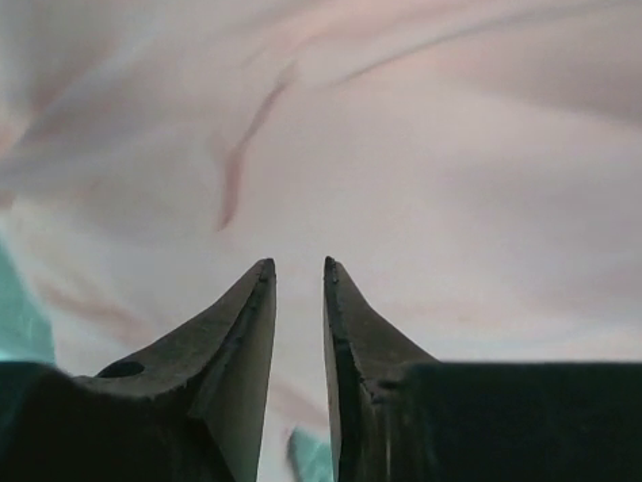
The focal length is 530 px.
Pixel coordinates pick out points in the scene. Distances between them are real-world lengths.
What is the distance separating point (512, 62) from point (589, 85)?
29 millimetres

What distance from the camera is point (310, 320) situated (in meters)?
0.310

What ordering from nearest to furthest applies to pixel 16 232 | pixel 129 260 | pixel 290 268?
1. pixel 290 268
2. pixel 129 260
3. pixel 16 232

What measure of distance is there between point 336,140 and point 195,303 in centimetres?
15.9

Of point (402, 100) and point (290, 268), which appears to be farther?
point (290, 268)

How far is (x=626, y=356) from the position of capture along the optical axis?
240 mm

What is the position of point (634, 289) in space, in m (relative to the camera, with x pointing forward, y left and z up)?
(0.224, -0.131, -0.020)

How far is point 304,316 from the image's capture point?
31.1 centimetres

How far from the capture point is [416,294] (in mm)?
271

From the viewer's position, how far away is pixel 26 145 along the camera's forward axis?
34.4cm

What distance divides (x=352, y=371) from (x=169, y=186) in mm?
251

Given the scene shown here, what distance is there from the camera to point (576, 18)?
7.30 inches

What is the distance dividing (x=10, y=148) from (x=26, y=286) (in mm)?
126

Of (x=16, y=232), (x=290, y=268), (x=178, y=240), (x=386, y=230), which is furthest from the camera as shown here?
(x=16, y=232)

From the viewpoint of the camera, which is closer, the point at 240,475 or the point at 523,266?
the point at 240,475

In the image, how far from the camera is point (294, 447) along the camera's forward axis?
373 millimetres

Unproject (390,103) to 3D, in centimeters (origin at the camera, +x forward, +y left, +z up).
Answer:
(22.9, -3.0, 6.0)

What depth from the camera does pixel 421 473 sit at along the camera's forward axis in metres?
0.042

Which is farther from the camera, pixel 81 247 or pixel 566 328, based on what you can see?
pixel 81 247

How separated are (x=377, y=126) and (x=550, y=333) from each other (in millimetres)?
125

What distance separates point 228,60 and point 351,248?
111mm

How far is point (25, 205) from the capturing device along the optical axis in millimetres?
375

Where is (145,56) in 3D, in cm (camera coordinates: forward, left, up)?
(27.1, 9.2, 9.7)
